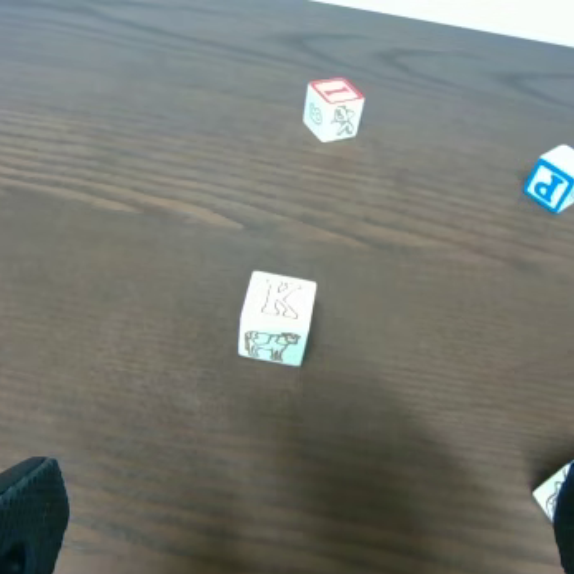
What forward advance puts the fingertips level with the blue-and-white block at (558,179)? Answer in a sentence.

Along where the gripper points, the separation between its tips and the blue-and-white block at (558,179) is 0.276 m.

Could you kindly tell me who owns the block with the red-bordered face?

I can't tell from the photo.

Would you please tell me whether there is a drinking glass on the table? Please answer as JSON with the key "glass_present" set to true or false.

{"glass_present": false}

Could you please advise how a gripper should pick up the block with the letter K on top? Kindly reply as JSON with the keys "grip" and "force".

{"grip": "close the fingers on two opposite side faces", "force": "gentle but firm"}

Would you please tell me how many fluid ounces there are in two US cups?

16 US fluid ounces.

